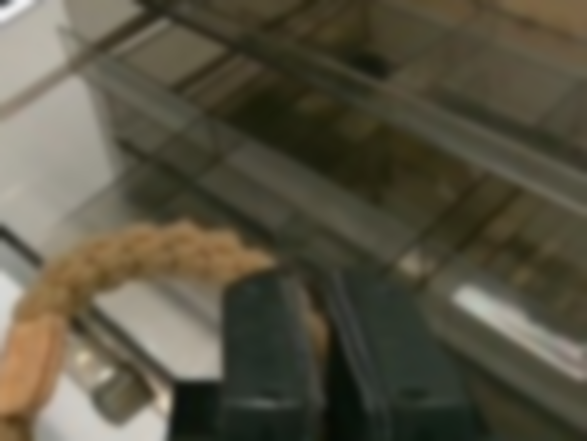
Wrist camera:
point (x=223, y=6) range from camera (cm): 29.7
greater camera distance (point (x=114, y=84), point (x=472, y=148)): point (x=114, y=84)
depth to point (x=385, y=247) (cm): 20.3
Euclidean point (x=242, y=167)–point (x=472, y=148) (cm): 7.1
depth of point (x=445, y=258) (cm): 19.8
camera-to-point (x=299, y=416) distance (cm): 7.7
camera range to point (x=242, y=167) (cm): 22.7
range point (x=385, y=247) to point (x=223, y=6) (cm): 13.4
